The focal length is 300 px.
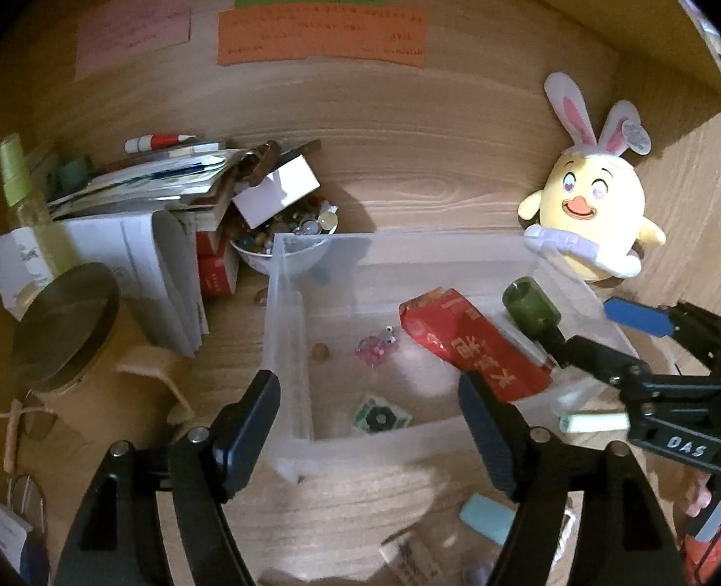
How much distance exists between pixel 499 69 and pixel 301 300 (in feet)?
1.131

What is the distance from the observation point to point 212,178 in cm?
17.5

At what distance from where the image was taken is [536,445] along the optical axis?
6.4cm

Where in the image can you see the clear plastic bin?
(284,294)

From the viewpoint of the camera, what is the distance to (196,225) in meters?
0.211

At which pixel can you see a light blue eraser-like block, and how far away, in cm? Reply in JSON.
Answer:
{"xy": [487, 518], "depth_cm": 13.4}

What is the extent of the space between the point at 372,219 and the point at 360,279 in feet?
0.434

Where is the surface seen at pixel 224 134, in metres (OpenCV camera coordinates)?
(-0.141, -0.164, 0.256)

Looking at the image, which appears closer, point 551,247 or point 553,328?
point 553,328

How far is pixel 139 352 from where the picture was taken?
0.121 metres

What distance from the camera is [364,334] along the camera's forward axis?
0.257 m

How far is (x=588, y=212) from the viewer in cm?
27.1

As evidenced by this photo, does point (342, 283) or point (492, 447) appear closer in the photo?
point (492, 447)

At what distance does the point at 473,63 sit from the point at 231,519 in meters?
0.467

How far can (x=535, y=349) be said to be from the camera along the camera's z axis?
8.94 inches

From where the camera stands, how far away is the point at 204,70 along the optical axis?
0.667 ft

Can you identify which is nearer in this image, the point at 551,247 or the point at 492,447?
the point at 492,447

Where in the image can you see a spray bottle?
[23,192]

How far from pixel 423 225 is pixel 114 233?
34.9cm

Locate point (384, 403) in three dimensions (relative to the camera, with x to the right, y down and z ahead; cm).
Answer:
(1.6, 7.4, 19.1)
